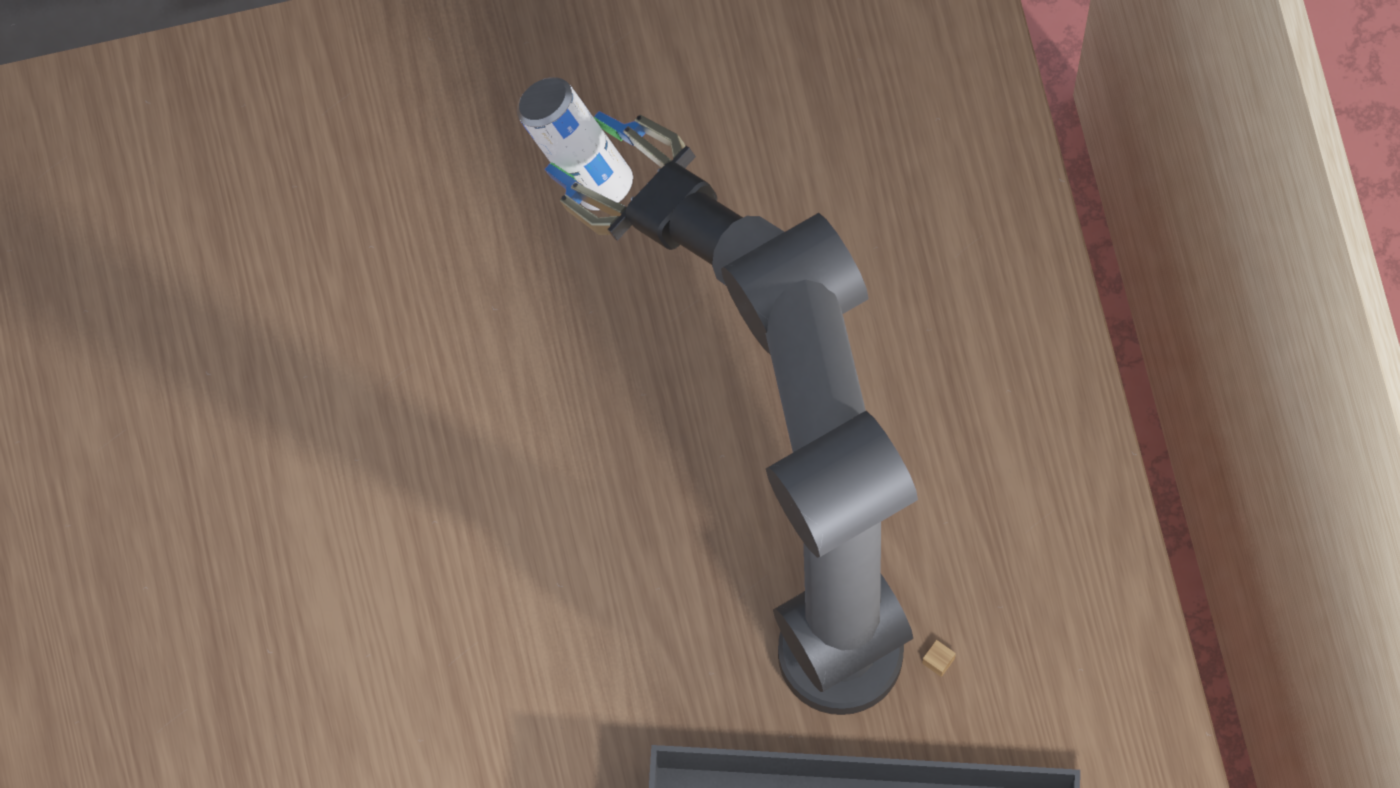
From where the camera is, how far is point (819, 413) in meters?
4.89

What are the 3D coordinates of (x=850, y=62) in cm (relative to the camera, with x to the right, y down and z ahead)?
(13.9, -30.7, 554.7)

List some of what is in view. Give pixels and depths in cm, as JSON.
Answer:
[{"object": "can", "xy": [573, 138], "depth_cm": 519.4}]

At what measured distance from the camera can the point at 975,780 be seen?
5337mm

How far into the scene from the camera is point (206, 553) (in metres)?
5.42

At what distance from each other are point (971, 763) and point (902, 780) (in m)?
0.09

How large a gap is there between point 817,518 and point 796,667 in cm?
54.2

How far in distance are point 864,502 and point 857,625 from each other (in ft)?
1.14

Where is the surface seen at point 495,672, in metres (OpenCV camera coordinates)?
(-0.184, 0.251, 5.392)

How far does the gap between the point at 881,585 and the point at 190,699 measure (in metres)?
0.64

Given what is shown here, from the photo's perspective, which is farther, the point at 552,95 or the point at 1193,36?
the point at 1193,36

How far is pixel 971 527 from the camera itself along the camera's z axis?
17.806 feet

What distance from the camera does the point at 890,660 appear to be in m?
5.36

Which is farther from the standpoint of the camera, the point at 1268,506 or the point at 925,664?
the point at 1268,506

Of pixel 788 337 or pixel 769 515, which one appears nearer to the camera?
pixel 788 337

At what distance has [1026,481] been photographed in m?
5.44

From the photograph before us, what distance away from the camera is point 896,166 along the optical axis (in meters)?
5.52

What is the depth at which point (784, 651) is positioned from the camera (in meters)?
5.36
